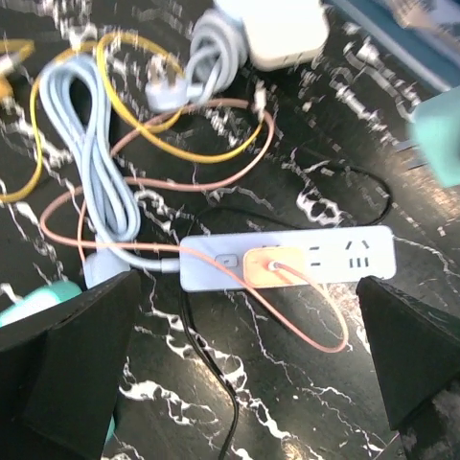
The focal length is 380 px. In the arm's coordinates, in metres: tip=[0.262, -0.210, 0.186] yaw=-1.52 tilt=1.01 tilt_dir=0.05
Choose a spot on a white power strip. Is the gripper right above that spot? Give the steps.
White power strip: at (347, 254)
Spot straight below the gripper: (253, 284)
Gap right in the picture: about 0.075 m
Gap up in the picture: about 0.026 m
Picture right, in the arm's axes = (cos(yaw), sin(yaw)) = (cos(-1.52), sin(-1.52)) = (0.051, -0.999)
Picture up, in the arm's axes = (-sin(yaw), cos(yaw)) = (0.999, 0.051)
Move = gap right * picture right + gap up * picture up = 0.075 * (0.051, -0.999) + 0.026 * (0.999, 0.051) = (0.030, -0.074) m
Target = tip + move = (0.262, -0.210) + (0.030, -0.074) = (0.292, -0.284) m
Length of the move = sqrt(0.030^2 + (-0.074)^2) = 0.080 m
Lined up (within 0.02 m)? 0.080 >= 0.02, so no
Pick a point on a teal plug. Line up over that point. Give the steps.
Teal plug: at (49, 296)
Spot straight below the gripper: (253, 284)
Gap right in the picture: about -0.150 m
Gap up in the picture: about -0.010 m
Picture right, in the arm's axes = (cos(yaw), sin(yaw)) = (cos(-1.52), sin(-1.52)) = (0.051, -0.999)
Picture up, in the arm's axes = (-sin(yaw), cos(yaw)) = (0.999, 0.051)
Move = gap right * picture right + gap up * picture up = -0.150 * (0.051, -0.999) + (-0.010) * (0.999, 0.051) = (-0.018, 0.149) m
Target = tip + move = (0.262, -0.210) + (-0.018, 0.149) = (0.244, -0.061) m
Length of the move = sqrt((-0.018)^2 + 0.149^2) = 0.150 m
Lined up before moving (within 0.02 m)? 0.150 >= 0.02, so no
